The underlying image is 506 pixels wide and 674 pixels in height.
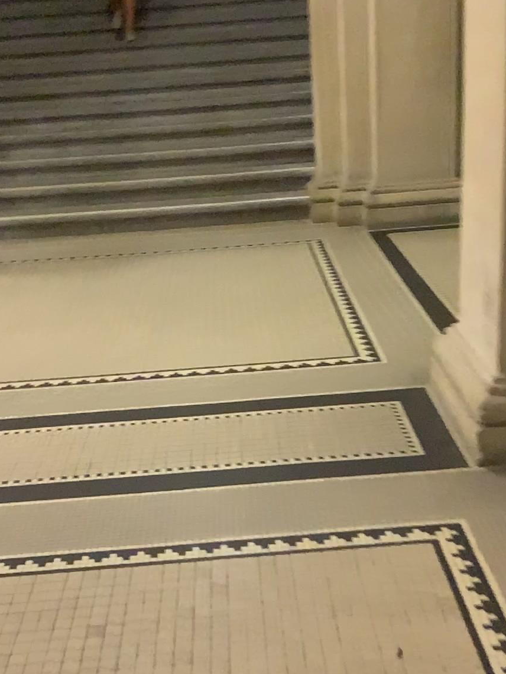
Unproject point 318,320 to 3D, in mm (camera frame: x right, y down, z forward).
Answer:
(320, -79, 4580)

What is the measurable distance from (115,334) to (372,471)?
73.4 inches

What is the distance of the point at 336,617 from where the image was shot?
7.58 ft

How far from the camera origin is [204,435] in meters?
3.37

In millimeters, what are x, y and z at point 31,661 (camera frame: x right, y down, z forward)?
(-526, 770, 2217)

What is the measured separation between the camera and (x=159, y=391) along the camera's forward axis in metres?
3.78

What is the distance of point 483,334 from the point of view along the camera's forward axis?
3.20 metres

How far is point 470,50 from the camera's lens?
9.51ft

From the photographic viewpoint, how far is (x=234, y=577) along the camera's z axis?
8.25ft

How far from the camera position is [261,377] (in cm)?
387

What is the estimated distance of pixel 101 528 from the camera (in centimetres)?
277

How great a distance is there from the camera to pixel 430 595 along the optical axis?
2.37 m

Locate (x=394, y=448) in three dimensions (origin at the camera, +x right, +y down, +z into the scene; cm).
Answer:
(48, 38, 318)
